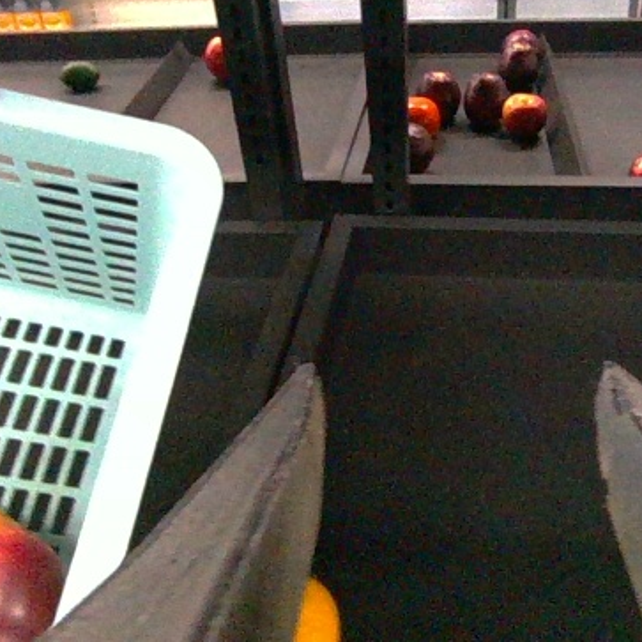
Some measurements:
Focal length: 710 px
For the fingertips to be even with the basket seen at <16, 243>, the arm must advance 279 mm.
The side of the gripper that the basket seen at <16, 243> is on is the left.
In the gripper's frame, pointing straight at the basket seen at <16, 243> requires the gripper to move down.
